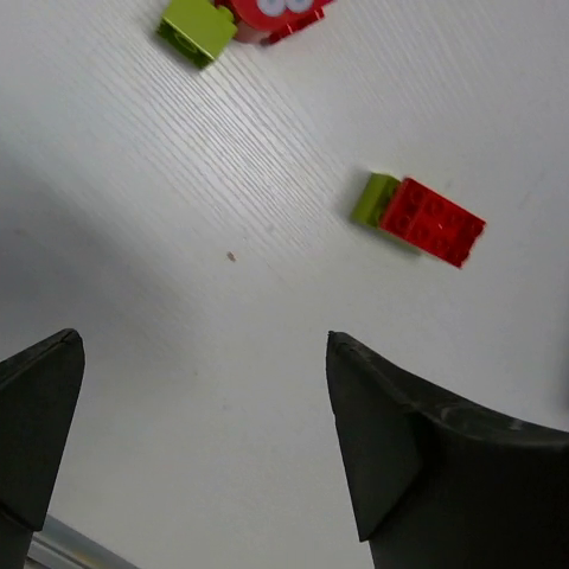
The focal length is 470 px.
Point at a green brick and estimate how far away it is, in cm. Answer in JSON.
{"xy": [379, 190], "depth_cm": 27.6}
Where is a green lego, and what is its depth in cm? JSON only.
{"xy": [198, 29], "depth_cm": 21.7}
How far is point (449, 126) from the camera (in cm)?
29.4
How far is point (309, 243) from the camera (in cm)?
29.6
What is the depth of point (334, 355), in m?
0.137
